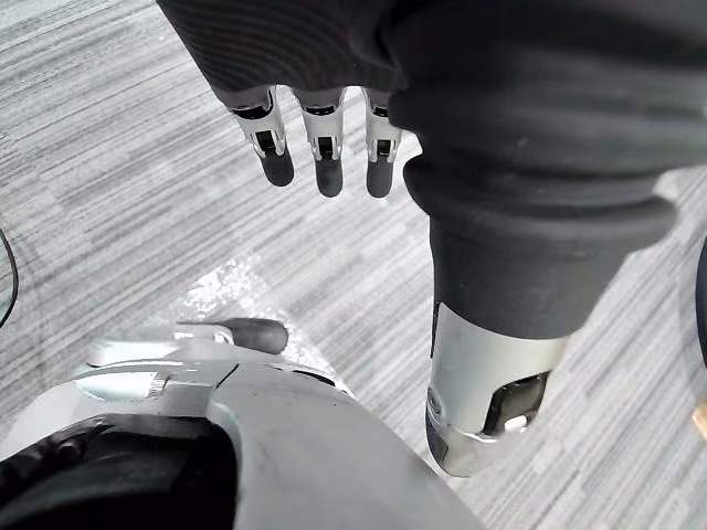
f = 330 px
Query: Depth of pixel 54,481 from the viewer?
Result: Pixel 54,481 sits about 5.4 in away.
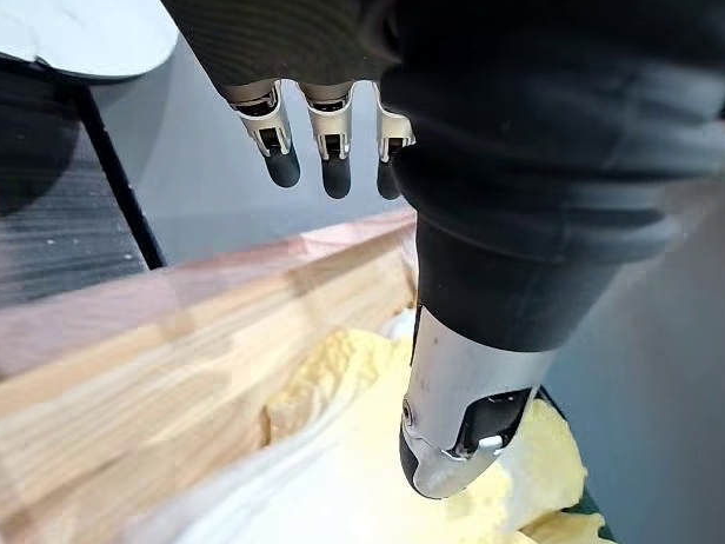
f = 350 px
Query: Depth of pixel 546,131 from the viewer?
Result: Pixel 546,131 sits about 1.8 in away.
